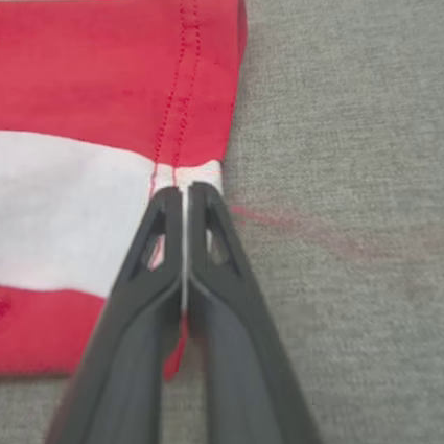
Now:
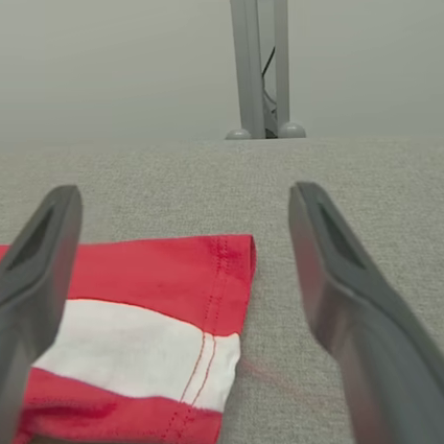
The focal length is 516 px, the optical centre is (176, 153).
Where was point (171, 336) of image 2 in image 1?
[98, 178]
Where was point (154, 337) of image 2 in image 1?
[58, 181]
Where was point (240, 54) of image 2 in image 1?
out of view
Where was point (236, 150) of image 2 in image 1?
out of view
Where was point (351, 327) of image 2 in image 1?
on the gripper
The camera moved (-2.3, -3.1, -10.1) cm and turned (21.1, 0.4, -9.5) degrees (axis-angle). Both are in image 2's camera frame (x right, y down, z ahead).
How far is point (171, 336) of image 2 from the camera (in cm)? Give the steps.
Match in image 1: (98, 178)
Lens distortion: small
Corrected for the turn = (98, 178) rotated by (-21.1, -0.4, 9.5) degrees = (67, 365)
Shift in x = 67 − 171 = -104 px
Pixels from centre = 67 − 176 = -109 px
Depth = (focal length × move right − pixels from centre × move ahead) / shift = (516 × (-2.3) − (-109) × (-10.1)) / (-104) = (-1186.8 − 1100.9) / (-104) = -2287.7 / (-104) = 22.0 cm
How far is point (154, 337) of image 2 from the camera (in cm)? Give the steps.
Match in image 1: (58, 181)
Lens distortion: small
Corrected for the turn = (58, 181) rotated by (-21.1, -0.4, 9.5) degrees = (24, 361)
Shift in x = 24 − 154 = -130 px
Pixels from centre = 24 − 176 = -152 px
Depth = (focal length × move right − pixels from centre × move ahead) / shift = (516 × (-2.3) − (-152) × (-10.1)) / (-130) = (-1186.8 − 1535.2) / (-130) = -2722 / (-130) = 20.9 cm
